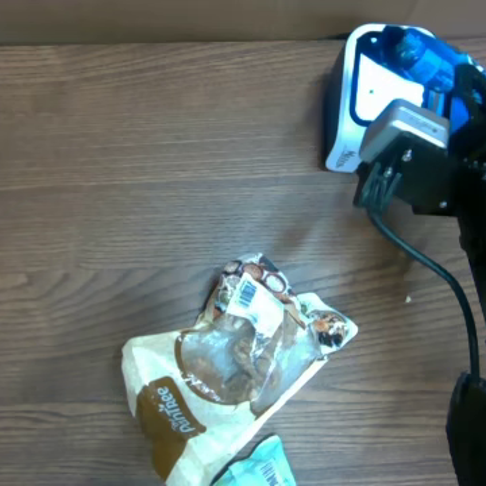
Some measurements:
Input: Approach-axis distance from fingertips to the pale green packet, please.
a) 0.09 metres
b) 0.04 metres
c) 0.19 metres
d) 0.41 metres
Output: c
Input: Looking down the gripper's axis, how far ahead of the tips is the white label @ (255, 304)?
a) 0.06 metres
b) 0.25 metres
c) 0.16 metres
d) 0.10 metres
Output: b
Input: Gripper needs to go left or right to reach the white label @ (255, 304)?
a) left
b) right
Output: b
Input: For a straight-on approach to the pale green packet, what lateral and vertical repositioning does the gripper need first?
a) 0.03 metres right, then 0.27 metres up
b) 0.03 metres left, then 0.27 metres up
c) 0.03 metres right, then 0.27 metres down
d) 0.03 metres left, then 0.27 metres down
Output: c
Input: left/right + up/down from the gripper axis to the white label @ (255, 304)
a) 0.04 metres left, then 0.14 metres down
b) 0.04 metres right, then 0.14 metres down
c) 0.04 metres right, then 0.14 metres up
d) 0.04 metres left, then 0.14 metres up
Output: b
